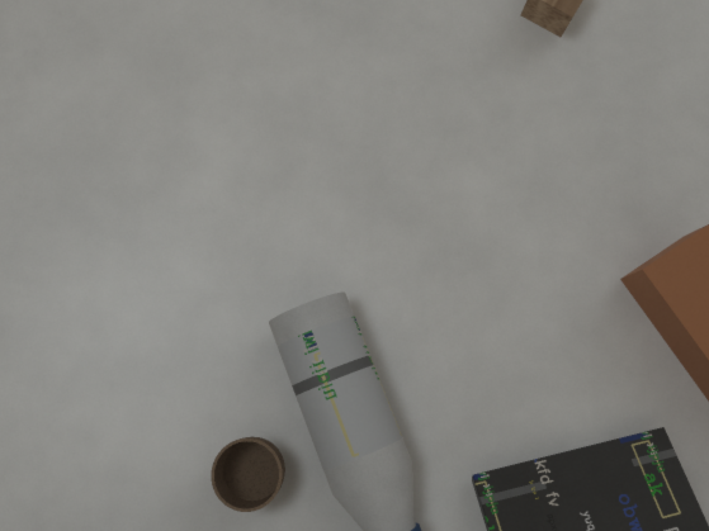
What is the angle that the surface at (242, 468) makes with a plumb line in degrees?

90 degrees

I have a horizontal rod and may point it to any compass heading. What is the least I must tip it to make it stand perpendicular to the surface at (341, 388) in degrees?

85 degrees

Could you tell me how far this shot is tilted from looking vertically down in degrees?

9 degrees

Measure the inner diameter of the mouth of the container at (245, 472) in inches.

1.4in

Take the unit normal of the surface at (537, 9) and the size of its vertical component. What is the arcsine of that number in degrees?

0 degrees

